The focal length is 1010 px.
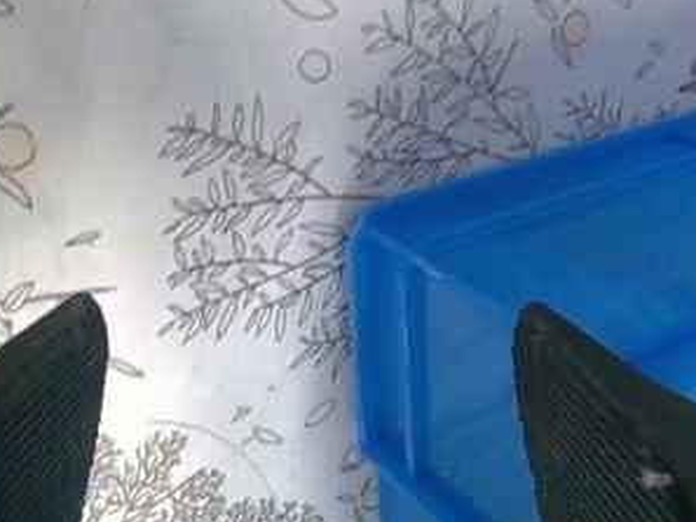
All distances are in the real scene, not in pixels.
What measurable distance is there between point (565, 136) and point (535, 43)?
0.95 inches

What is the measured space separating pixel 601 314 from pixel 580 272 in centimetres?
1.3

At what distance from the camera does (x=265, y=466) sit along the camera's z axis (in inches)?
8.17

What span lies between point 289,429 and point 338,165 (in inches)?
2.20

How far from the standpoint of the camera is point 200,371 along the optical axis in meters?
0.191

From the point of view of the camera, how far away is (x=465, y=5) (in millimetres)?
192

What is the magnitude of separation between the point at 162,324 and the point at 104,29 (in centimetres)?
5.5

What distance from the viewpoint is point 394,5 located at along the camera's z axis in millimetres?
184

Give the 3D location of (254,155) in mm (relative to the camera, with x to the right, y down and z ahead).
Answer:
(-17, -19, 180)

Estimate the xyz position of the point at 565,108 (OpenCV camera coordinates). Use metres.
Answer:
(0.047, -0.033, 0.215)

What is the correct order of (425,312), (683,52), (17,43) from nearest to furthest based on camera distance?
(17,43) < (425,312) < (683,52)

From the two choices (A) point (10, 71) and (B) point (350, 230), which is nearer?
(A) point (10, 71)

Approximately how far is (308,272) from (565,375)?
80 mm

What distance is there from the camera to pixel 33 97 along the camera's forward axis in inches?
6.12

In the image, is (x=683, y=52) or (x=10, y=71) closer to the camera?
(x=10, y=71)

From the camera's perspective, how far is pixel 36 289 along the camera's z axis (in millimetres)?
167

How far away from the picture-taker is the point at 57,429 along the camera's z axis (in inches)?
4.72

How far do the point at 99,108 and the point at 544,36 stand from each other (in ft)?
0.309

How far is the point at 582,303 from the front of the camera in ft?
0.531

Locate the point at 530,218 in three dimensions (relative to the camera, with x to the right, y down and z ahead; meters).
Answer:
(0.034, -0.008, 0.189)

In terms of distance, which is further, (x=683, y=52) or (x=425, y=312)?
(x=683, y=52)

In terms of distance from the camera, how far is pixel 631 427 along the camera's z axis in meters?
0.099

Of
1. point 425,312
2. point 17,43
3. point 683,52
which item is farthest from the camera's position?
point 683,52
